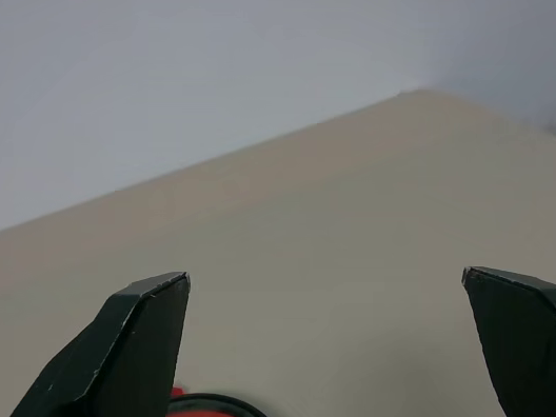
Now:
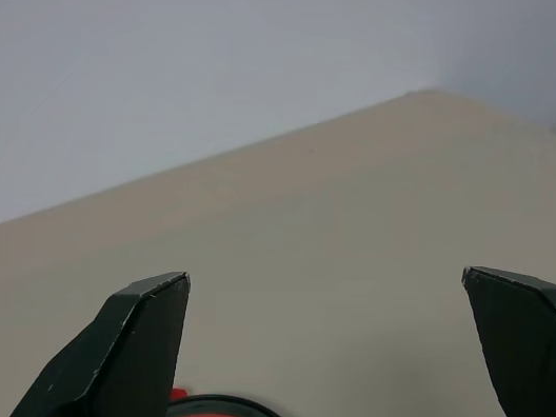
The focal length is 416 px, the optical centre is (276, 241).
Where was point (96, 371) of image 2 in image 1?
on the gripper
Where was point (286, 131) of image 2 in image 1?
[281, 130]
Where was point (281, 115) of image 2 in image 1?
[275, 114]
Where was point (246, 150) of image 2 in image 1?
[241, 149]
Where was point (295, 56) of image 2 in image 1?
[289, 55]
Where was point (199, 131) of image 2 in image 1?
[193, 130]
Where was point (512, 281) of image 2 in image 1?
on the gripper
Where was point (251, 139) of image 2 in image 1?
[245, 139]
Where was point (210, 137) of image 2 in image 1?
[203, 137]
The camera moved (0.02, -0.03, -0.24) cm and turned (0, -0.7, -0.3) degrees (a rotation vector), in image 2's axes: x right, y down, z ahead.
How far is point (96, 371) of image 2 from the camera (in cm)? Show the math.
Match in image 1: it moves with the camera, so can't triangulate
Depth by eye ≈ 6.0 cm
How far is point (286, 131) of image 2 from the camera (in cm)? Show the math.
Match in image 1: (281, 130)
Lens distortion: small
Without the rotation = (281, 130) rotated by (0, 0.7, 0.3) degrees = (287, 130)
Disparity in x = 287 − 286 = 1 px, too small to triangulate
Depth by eye ≈ 58.5 cm
